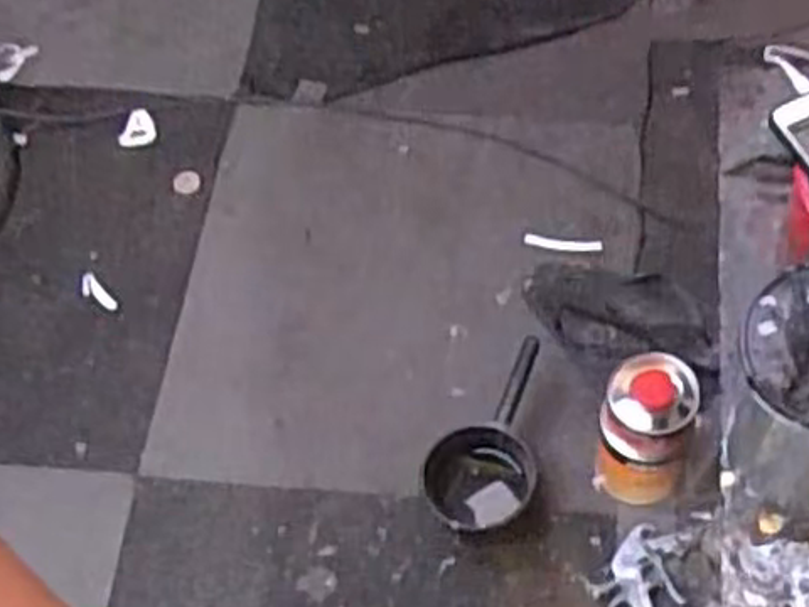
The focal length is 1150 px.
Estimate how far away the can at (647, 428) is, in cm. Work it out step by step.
Endpoints: (669, 353), (626, 504)
True size ≈ 18.7 cm
Apparent size = √((669 − 626)² + (504 − 353)²) = 157 px
Distance = focal length × true size / apparent size = 1150 × 18.7 / 157 = 137.0 cm
